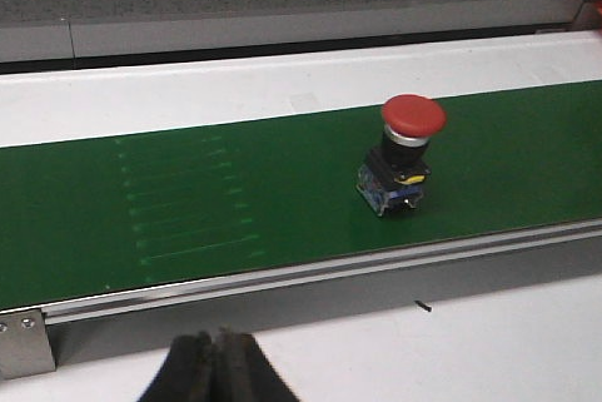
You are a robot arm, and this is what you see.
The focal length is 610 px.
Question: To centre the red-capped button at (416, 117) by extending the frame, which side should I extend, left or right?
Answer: right

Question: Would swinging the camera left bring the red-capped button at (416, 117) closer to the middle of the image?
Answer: no

